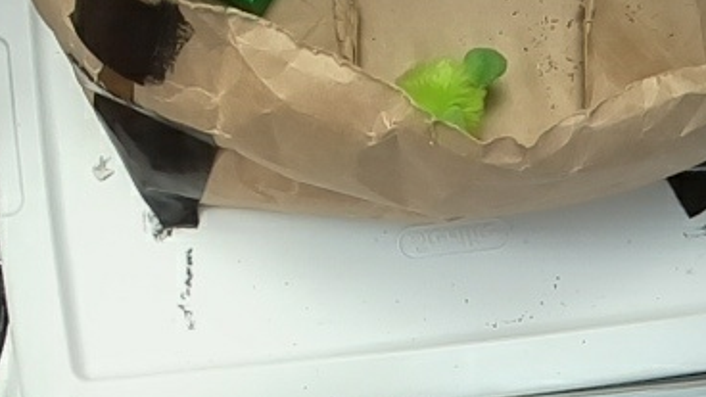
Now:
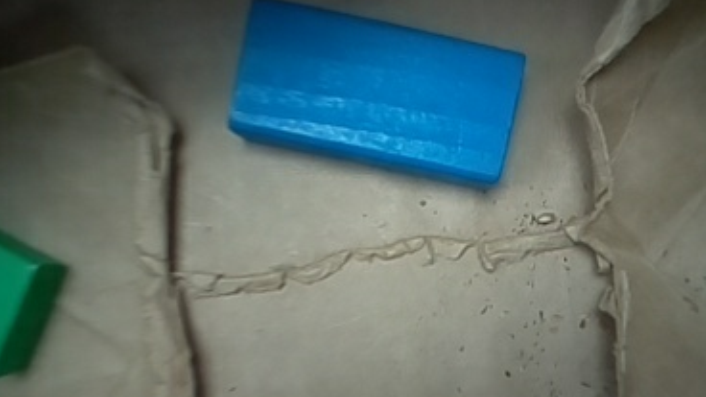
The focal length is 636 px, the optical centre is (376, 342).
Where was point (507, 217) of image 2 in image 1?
out of view
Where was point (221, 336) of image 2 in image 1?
[370, 10]
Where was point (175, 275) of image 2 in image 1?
out of view
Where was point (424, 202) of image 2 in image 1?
out of view
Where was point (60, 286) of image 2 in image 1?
out of view
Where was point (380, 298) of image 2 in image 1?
out of view
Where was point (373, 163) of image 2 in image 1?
out of view
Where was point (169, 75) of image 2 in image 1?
out of view
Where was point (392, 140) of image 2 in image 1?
out of view
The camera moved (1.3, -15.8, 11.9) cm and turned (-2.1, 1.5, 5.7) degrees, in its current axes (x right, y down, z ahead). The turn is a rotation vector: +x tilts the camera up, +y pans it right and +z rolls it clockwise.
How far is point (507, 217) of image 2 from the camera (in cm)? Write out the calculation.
Match in image 1: out of view, so can't triangulate
Depth by eye ≈ 15.6 cm
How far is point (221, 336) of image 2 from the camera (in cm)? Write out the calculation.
Match in image 1: (370, 10)
Lens distortion: small
Corrected for the turn = (370, 10) rotated by (2.1, -1.5, -5.7) degrees = (318, -18)
Disparity in y = -18 - 336 = -354 px
Pixels from centre = -18 - 342 = -360 px
Depth = (focal length × move down - pixels from centre × move ahead) / disparity = (636 × (-15.8) - (-360) × 11.9) / (-354) = (-10048.8 - (-4284)) / (-354) = -5764.8 / (-354) = 16.3 cm
